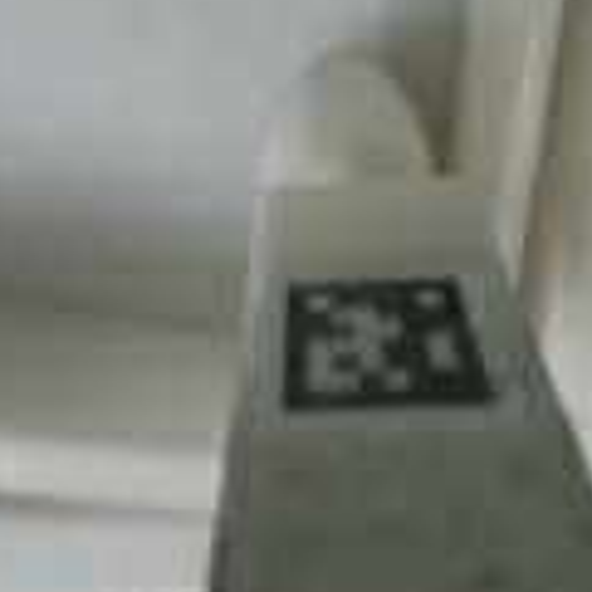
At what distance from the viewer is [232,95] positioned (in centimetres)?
14.6

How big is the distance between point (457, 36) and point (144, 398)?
0.070 metres

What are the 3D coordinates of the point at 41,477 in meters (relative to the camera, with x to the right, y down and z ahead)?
(-0.044, 0.018, 0.138)

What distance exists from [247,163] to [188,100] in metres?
0.013

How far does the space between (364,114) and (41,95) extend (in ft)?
0.195

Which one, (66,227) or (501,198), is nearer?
(501,198)

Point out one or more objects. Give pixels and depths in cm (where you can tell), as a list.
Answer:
- panel (75, 168): 14.8 cm
- leg (398, 462)

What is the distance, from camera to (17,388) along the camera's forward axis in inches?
5.65

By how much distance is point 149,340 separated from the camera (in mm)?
156

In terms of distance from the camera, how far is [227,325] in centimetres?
16.0

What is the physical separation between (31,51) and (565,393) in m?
0.103

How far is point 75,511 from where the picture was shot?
141 millimetres

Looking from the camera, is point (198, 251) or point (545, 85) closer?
point (545, 85)

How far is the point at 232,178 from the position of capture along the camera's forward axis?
0.495 ft

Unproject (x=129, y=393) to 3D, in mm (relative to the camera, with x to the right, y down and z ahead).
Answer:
(-31, 10, 146)

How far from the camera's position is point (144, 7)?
0.461ft

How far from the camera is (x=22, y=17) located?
0.140 meters
